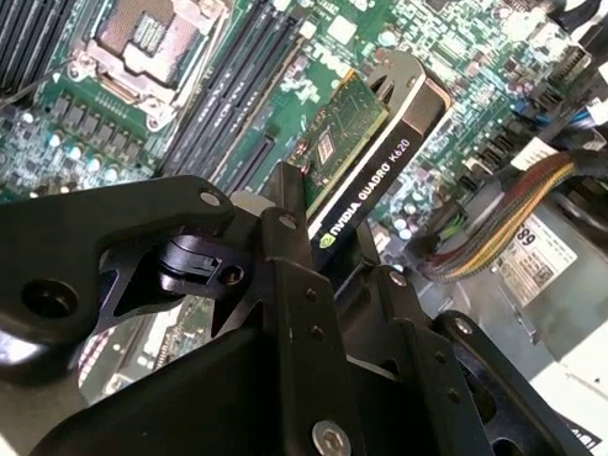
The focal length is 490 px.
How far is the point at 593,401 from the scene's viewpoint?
22.6cm

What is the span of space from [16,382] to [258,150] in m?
0.263

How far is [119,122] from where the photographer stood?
315 mm

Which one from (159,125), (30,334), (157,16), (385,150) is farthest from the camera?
(159,125)

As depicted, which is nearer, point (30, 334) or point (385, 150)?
point (30, 334)

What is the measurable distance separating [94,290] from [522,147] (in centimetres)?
27.4

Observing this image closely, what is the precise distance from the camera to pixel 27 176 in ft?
1.089

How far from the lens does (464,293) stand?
0.978ft

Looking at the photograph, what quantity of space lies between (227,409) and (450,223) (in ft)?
0.881

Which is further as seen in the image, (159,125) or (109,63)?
(159,125)

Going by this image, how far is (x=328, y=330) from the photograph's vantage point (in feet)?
0.278

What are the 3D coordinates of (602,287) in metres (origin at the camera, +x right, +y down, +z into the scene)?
(0.134, 0.027, 0.220)

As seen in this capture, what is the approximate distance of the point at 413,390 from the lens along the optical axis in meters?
0.085

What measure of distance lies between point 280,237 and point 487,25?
24.2cm

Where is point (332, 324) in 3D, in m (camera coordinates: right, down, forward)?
(0.005, 0.017, 0.087)

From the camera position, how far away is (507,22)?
288mm

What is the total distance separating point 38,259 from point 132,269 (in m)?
0.027

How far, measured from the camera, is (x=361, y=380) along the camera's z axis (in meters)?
0.087

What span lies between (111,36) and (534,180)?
25.6 cm

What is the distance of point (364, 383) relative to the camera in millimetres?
86

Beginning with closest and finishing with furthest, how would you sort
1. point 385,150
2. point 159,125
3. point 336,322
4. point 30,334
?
point 30,334 → point 336,322 → point 385,150 → point 159,125

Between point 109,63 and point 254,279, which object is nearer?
point 254,279

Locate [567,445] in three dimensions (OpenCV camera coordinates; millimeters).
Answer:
(49, 40, 91)
